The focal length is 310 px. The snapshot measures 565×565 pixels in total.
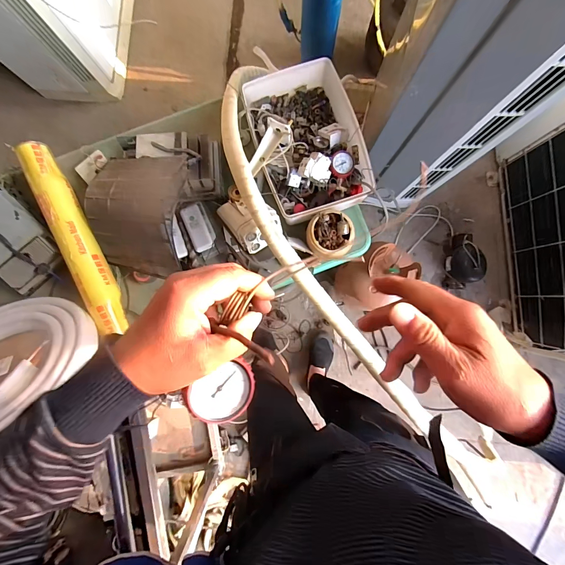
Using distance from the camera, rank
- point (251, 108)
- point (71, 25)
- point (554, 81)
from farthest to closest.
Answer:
point (71, 25) > point (251, 108) > point (554, 81)

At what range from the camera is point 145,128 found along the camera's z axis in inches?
36.14

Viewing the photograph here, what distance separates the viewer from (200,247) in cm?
85.5

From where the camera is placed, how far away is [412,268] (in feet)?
3.27

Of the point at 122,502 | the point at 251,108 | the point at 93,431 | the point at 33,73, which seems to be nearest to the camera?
the point at 93,431

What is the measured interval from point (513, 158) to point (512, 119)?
72.9 centimetres

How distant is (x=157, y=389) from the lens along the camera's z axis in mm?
243

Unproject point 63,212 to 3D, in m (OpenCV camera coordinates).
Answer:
(-0.580, -0.186, 0.814)

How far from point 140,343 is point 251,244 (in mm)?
528

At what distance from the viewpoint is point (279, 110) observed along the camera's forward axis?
893 millimetres

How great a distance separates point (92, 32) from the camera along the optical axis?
1259 millimetres

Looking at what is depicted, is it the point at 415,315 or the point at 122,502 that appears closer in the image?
the point at 415,315

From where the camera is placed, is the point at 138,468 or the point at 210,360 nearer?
the point at 210,360

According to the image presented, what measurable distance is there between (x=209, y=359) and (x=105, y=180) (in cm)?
76.5

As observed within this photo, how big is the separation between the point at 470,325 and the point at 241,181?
56.4cm

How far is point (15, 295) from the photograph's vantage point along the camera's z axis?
0.92m

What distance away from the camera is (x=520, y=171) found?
124.8cm

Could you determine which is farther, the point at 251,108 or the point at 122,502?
the point at 251,108

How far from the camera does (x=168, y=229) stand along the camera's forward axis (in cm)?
69.7

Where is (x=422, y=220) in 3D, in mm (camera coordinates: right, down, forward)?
(637, -283, 1398)

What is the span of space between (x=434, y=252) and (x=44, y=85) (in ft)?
6.41

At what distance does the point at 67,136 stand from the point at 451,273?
6.368ft

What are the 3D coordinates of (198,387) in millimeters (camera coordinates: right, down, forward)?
(-76, 94, 277)
